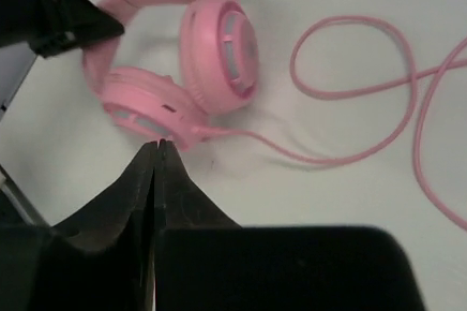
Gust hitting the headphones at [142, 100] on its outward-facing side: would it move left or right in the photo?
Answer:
right
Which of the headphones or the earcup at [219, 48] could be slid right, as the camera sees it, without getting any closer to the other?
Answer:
the earcup
